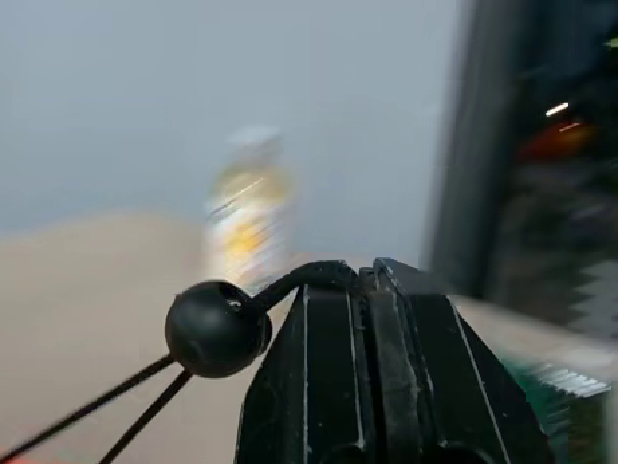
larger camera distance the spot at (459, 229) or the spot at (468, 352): The spot at (459, 229)
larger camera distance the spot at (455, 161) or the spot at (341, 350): The spot at (455, 161)
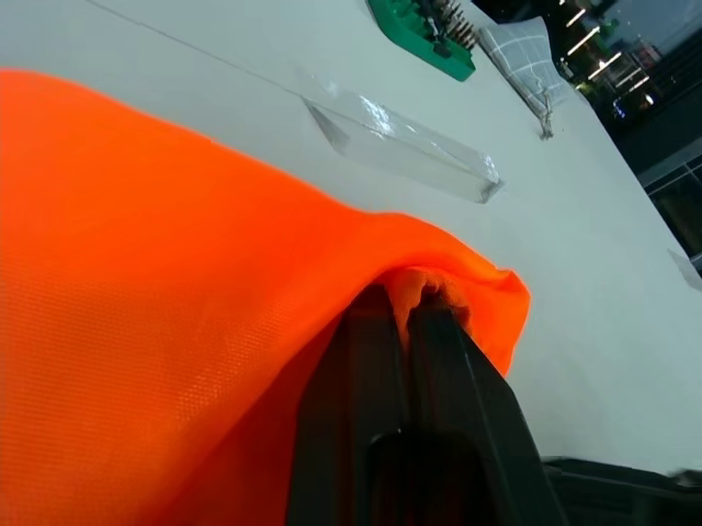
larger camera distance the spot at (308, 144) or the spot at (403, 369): The spot at (308, 144)
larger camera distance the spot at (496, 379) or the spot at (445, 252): The spot at (445, 252)
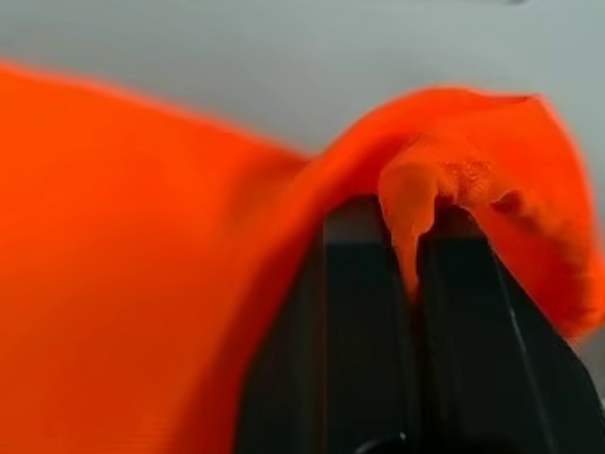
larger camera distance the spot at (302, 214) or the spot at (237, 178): The spot at (237, 178)
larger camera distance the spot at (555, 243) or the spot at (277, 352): The spot at (555, 243)
